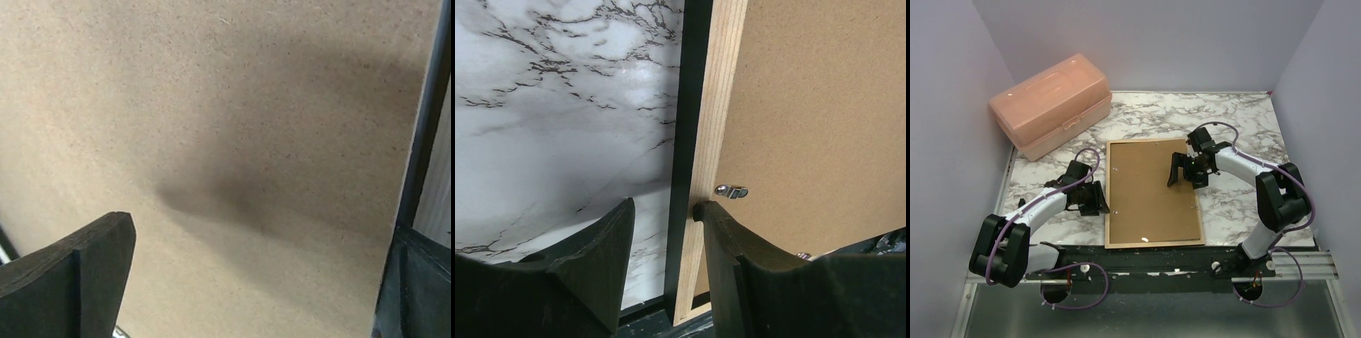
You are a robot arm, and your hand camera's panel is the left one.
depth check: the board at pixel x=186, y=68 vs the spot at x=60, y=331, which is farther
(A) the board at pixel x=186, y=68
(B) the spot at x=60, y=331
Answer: A
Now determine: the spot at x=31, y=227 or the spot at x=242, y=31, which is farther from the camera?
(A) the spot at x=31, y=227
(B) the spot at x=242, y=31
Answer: A
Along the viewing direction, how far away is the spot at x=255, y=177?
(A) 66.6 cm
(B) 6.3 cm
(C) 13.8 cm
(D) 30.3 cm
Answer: C
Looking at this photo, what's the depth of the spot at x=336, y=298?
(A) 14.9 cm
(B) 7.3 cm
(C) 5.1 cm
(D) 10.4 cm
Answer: A
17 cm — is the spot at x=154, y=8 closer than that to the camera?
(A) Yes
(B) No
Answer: A
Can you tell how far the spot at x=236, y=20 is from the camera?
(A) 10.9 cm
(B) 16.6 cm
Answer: A
